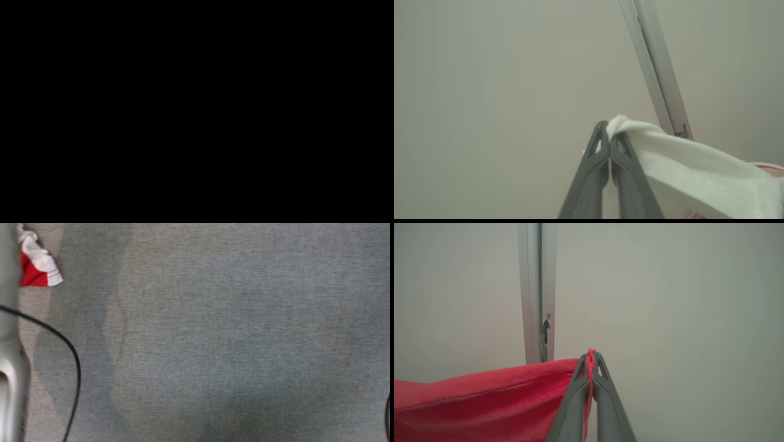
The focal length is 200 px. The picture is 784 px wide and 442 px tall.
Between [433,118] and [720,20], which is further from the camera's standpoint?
[720,20]

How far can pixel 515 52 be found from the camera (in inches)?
14.14

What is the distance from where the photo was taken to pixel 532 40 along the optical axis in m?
0.36

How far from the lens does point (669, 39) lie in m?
0.42

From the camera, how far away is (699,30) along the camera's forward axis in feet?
1.41

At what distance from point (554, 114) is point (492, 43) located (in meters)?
0.16

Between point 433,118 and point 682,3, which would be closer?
point 433,118

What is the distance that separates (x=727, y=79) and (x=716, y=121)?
0.10 metres

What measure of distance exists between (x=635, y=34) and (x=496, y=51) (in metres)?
0.26

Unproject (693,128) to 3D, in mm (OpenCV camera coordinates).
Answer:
(238, 43, 431)

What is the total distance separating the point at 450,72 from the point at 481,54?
0.178 feet

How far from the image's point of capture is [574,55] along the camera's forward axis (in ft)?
1.24

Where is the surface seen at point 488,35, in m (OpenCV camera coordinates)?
(-0.166, -0.124, 0.350)

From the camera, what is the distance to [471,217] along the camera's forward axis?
34.4 centimetres

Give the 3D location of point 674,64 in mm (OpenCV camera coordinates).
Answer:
(186, -99, 421)

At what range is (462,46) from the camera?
0.34 m

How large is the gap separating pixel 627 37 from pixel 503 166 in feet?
1.09

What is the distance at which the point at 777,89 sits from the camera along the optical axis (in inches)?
18.69

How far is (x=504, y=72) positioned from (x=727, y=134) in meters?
0.50

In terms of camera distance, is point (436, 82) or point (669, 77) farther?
point (669, 77)

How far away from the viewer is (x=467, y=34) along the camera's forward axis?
34.4cm
